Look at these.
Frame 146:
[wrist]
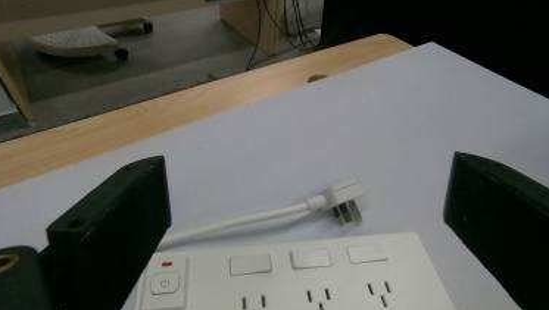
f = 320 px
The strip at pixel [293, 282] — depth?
8.8 inches
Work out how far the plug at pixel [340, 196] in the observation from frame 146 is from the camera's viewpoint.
10.6 inches
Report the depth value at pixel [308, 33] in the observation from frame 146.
78.4 inches
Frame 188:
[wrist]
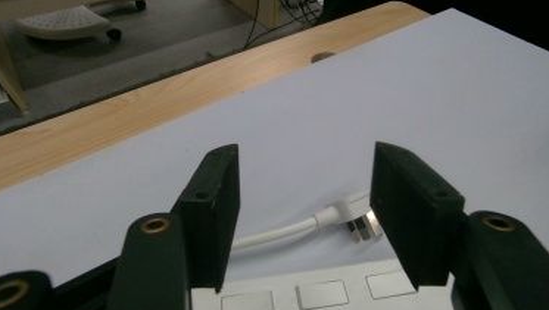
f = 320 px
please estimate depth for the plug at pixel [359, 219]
9.0 inches
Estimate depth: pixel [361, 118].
12.9 inches
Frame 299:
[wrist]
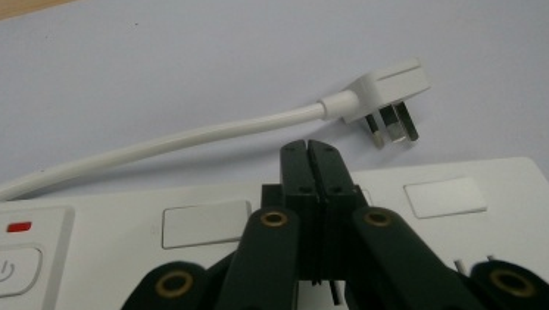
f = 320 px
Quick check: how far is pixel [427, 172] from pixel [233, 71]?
4.6 inches
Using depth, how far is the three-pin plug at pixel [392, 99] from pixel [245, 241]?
4.1 inches
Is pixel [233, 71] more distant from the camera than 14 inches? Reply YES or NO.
NO
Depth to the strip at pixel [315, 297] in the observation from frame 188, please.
7.4 inches
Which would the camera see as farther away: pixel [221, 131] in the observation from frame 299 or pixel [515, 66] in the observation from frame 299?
pixel [515, 66] in the observation from frame 299
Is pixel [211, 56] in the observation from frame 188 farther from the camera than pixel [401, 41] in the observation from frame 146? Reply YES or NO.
YES
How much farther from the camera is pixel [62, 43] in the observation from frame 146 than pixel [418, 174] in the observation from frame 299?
54.7 inches
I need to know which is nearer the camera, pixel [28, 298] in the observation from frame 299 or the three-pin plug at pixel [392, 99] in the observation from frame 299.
pixel [28, 298] in the observation from frame 299
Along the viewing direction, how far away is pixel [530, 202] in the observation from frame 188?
10.5 inches
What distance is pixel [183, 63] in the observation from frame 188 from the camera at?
57.2 inches
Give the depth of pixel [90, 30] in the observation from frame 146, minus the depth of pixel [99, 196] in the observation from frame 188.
53.4 inches
